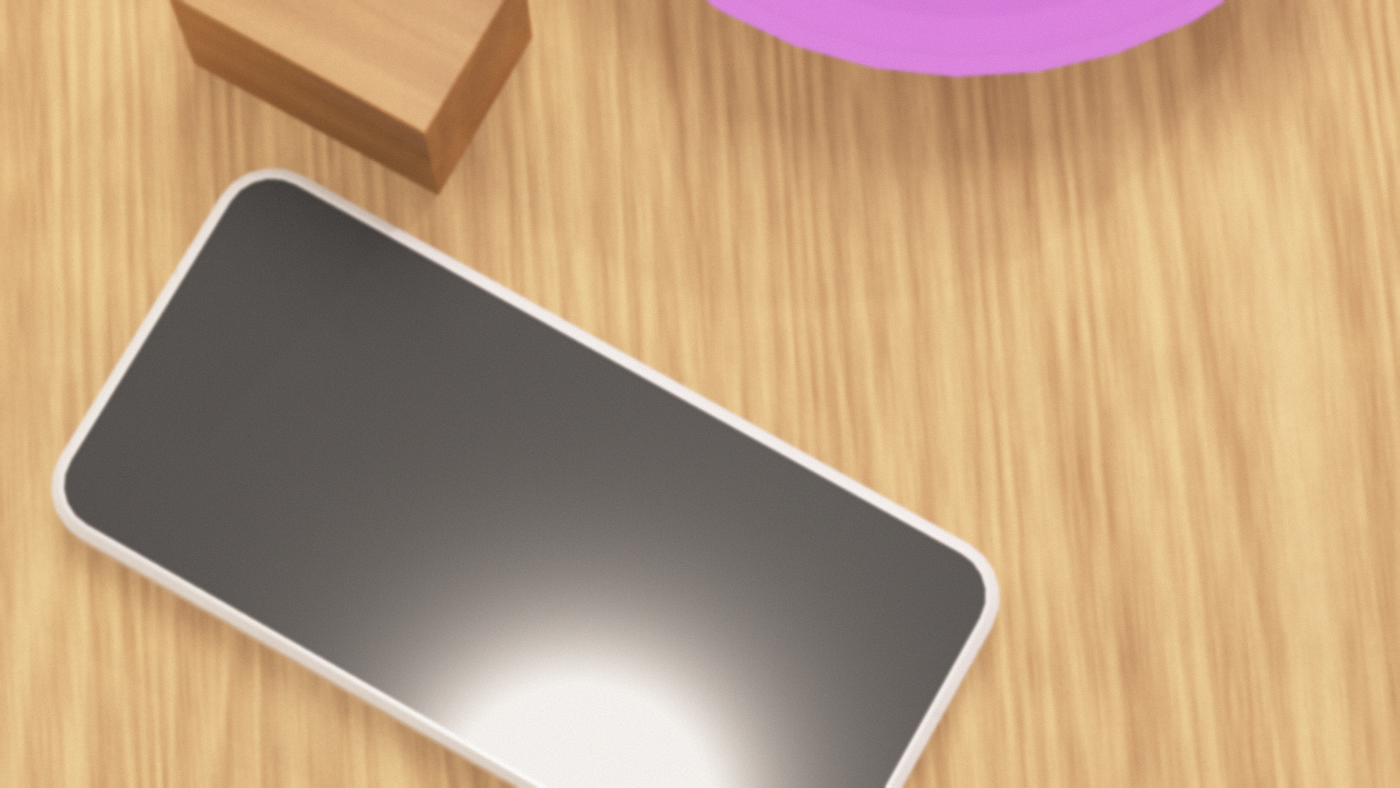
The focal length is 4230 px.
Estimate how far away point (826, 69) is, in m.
0.70
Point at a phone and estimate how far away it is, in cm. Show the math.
Position in the image: (509, 521)
Opposite edges: (137, 332), (915, 762)
Span in the image = sqrt((915 - 137)^2 + (762 - 332)^2) = 889 px
Real span ≈ 14.3 cm
Distance = focal length * real span / span in the image = 4230 * 14.3 / 889 = 68.0 cm
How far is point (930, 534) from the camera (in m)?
0.68
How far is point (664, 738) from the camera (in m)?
0.67
